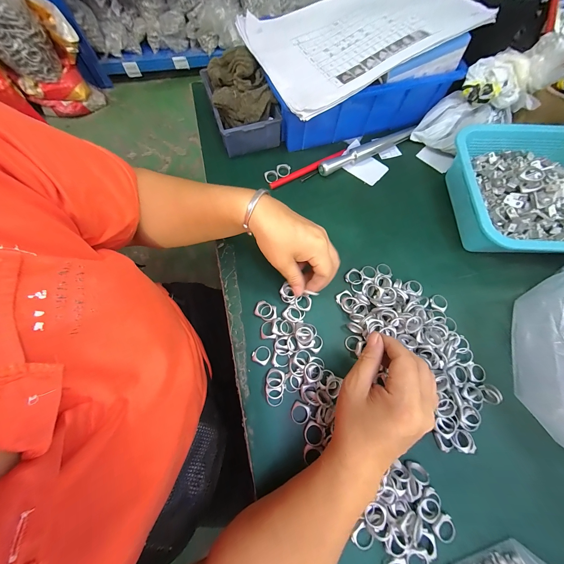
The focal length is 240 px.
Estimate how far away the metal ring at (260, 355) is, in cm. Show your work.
Edges: (263, 345), (263, 366)
Real size ≈ 2.5 cm
Apparent size = 366 - 345 = 21 px
Distance = focal length * real size / apparent size = 240 * 2.5 / 21 = 28.6 cm
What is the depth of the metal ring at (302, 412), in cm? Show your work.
Edges: (300, 401), (300, 424)
Real size ≈ 2.7 cm
Apparent size = 424 - 401 = 23 px
Distance = focal length * real size / apparent size = 240 * 2.7 / 23 = 28.2 cm
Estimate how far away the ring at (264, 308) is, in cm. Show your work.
Edges: (254, 309), (275, 309)
Real size ≈ 2.8 cm
Apparent size = 275 - 254 = 21 px
Distance = focal length * real size / apparent size = 240 * 2.8 / 21 = 32.0 cm
